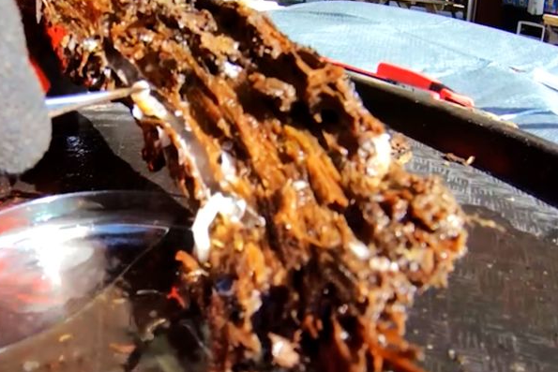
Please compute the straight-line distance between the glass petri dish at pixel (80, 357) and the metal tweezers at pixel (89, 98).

6.8 cm

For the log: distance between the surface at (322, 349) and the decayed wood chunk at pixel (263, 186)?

4.3 cm

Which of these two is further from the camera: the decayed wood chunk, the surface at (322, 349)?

the decayed wood chunk

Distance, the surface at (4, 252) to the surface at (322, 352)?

10.8 cm

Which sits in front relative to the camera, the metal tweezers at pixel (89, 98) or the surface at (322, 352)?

the surface at (322, 352)

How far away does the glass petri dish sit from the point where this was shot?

19.1 cm

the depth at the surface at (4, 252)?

23.8 cm

